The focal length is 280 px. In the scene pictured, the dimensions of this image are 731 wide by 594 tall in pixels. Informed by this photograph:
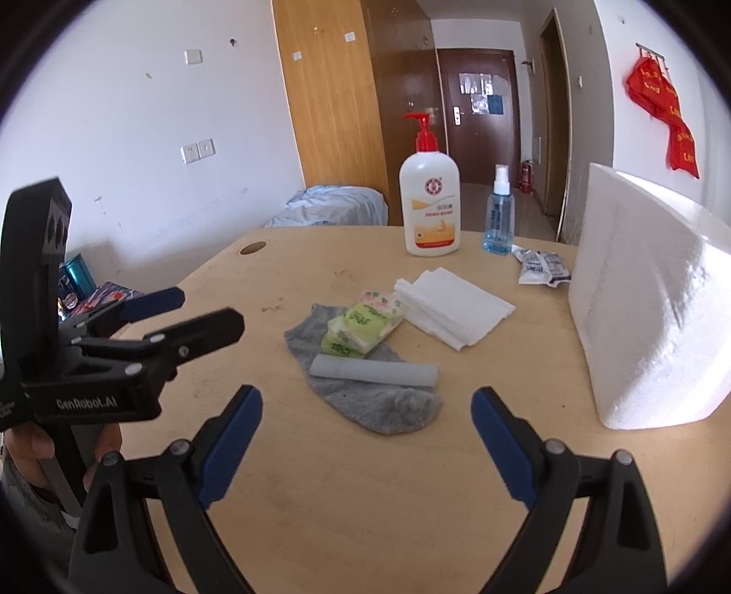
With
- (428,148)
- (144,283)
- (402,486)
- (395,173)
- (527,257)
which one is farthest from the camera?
(395,173)

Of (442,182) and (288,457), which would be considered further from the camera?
(442,182)

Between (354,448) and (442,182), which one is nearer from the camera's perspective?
(354,448)

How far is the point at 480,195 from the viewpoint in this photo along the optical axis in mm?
2977

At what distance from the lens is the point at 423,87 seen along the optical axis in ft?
6.54

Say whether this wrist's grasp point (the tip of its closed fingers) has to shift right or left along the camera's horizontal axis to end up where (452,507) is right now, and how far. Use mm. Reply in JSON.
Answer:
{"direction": "right", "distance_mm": 53}

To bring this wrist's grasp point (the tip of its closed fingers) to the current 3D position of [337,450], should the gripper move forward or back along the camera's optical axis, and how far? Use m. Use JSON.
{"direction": "forward", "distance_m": 0.054}

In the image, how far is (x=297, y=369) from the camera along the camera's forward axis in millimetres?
252

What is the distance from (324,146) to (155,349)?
174.7cm

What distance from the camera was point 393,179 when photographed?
1.58 meters

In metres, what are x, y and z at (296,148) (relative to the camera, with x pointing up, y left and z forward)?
(1.049, 0.449, 1.552)

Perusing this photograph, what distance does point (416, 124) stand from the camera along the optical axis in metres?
1.90

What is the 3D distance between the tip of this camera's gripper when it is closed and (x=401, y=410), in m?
0.07

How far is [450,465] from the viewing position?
0.16 meters

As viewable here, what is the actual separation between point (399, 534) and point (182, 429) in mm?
208

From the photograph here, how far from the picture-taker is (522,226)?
216.2 centimetres

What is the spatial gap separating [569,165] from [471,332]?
214.1cm

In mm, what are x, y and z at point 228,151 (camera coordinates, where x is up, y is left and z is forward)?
(795, 683, 1107)

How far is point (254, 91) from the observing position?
3.610 ft

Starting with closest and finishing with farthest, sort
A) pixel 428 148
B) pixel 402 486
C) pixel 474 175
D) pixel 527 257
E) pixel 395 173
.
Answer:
pixel 402 486 < pixel 428 148 < pixel 527 257 < pixel 395 173 < pixel 474 175

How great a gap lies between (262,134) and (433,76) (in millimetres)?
2430

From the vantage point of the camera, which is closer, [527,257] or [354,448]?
[354,448]

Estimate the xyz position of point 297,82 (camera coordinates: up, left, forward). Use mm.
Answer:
(1391, 416, 1247)

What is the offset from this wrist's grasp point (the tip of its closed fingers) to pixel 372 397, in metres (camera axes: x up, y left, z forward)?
(-0.029, -0.004, 0.074)

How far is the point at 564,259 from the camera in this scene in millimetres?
333

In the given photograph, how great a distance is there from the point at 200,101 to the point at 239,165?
0.42 metres

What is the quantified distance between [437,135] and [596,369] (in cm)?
329.2
